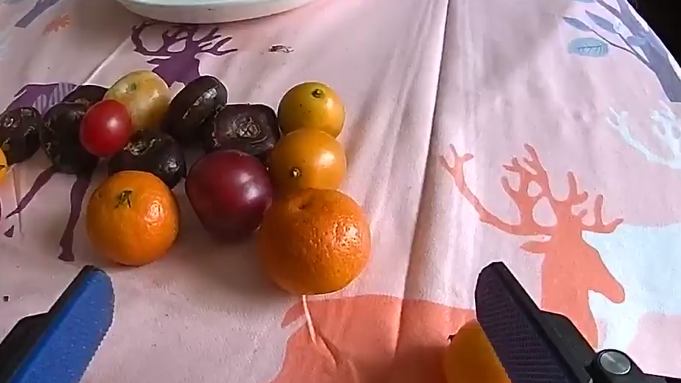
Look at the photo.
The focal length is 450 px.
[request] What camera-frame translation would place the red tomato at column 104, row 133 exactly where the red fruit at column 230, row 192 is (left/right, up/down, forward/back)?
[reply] right 7.4 cm; down 2.7 cm; back 3.0 cm
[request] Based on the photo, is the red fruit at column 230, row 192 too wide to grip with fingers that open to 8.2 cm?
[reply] no
